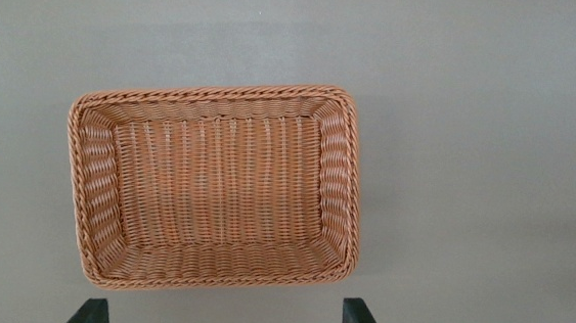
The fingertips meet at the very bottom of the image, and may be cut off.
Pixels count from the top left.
Q1. how far till the fingertips are even with the basket near column 213, row 186
A1. Approximately 14.5 inches.

Q2. Does the end effector need a leftward or rightward shift to align with the basket near column 213, row 186?
A2. Left.

